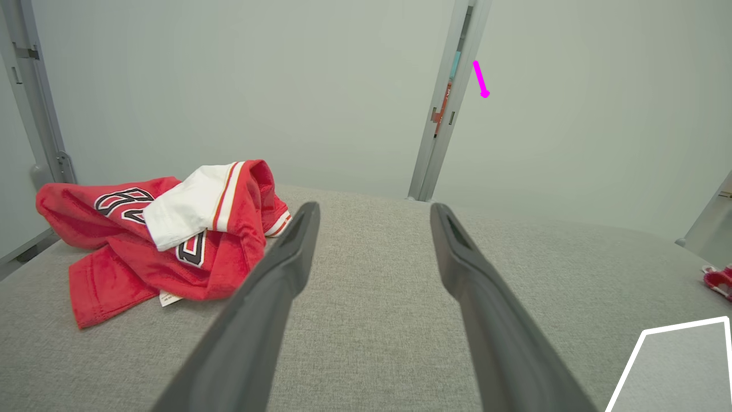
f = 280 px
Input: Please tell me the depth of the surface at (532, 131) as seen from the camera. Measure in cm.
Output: roughly 75.9 cm
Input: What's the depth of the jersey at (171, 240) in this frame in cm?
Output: roughly 22.9 cm
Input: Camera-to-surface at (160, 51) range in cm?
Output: roughly 64.2 cm
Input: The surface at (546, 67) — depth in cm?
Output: roughly 69.1 cm
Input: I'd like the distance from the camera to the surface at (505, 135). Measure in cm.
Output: roughly 76.2 cm
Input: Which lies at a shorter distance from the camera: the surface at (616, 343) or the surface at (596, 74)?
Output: the surface at (616, 343)
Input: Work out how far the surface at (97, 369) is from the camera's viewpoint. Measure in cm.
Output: roughly 18.2 cm
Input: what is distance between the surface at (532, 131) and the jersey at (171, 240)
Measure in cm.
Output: roughly 84.3 cm
